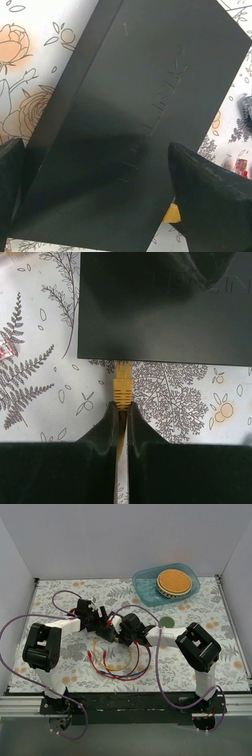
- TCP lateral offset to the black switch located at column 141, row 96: right 2cm
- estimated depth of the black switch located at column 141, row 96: 15cm
